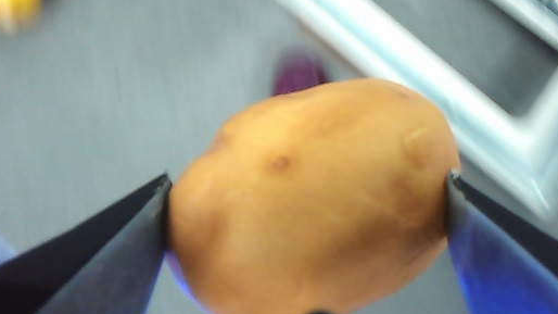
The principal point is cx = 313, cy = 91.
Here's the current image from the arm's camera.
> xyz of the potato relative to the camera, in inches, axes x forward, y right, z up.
(4.1, 0.0, -1.0)
